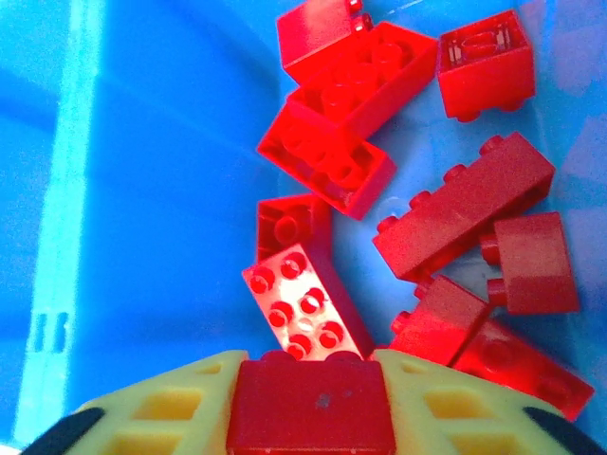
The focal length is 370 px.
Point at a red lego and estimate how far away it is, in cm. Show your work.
Location: (310, 412)
Edges: (232, 403), (388, 403)
Apparent size = 388 - 232 = 156 px
Actual size ~ 3.0 cm
Depth = focal length * actual size / apparent size = 370 * 3.0 / 156 = 7.1 cm
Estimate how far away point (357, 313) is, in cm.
16.8
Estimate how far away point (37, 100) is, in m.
0.245
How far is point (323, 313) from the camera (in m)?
0.149
